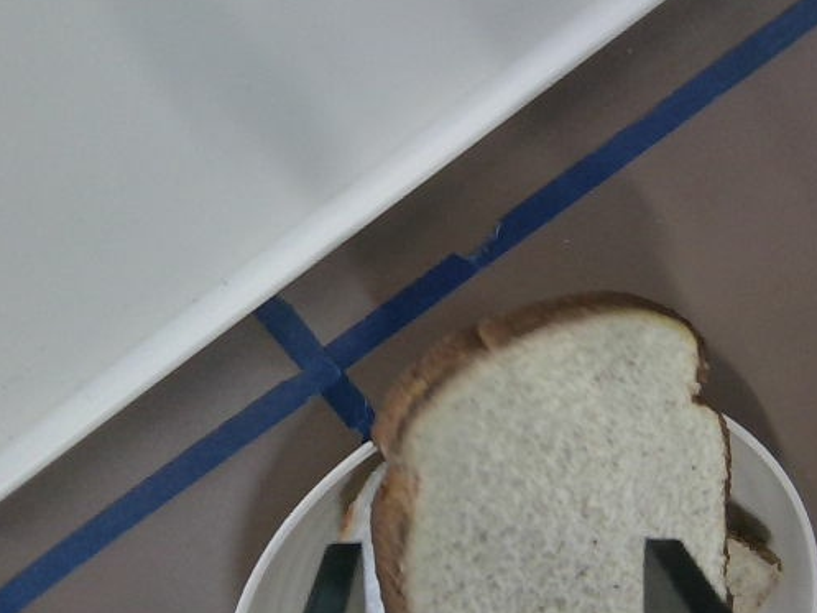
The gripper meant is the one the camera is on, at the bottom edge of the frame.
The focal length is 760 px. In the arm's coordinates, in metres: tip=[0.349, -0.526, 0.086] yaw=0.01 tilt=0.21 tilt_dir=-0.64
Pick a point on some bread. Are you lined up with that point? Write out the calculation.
Bread: pixel (549, 439)
Going straight down, the gripper lands at: (466, 497)
Gap right in the image ≈ 0.023 m
Gap up in the image ≈ 0.013 m
Image right, in the arm's axes = (cos(yaw), sin(yaw)) = (cos(0.01), sin(0.01)) = (1.000, 0.010)
Image up, in the arm's axes = (-sin(yaw), cos(yaw)) = (-0.010, 1.000)
Move = gap right * image right + gap up * image up = 0.023 * (1.000, 0.010) + 0.013 * (-0.010, 1.000) = (0.023, 0.013) m
New position = tip + move = (0.349, -0.526) + (0.023, 0.013) = (0.372, -0.513) m
Length of the move = sqrt(0.023^2 + 0.013^2) = 0.026 m
Lined up (within 0.02 m)? 0.026 >= 0.02, so no
